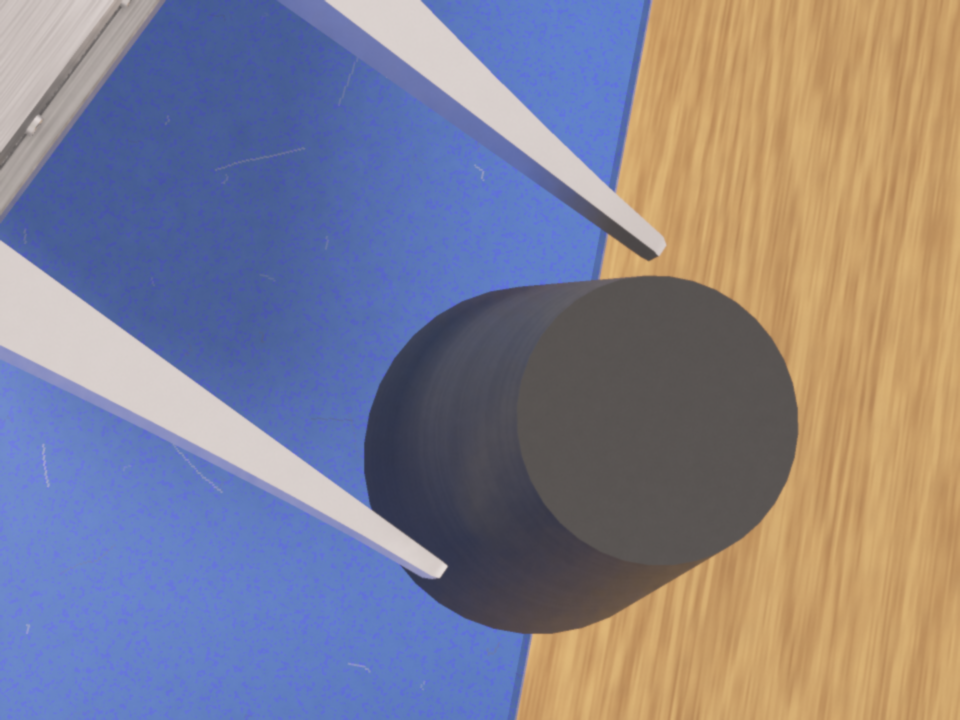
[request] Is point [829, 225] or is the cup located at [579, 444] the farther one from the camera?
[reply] point [829, 225]
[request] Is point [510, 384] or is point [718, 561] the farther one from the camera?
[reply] point [718, 561]
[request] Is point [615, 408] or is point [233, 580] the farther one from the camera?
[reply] point [233, 580]
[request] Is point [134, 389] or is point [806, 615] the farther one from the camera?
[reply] point [806, 615]
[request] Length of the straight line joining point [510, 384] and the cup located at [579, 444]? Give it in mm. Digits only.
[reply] 19
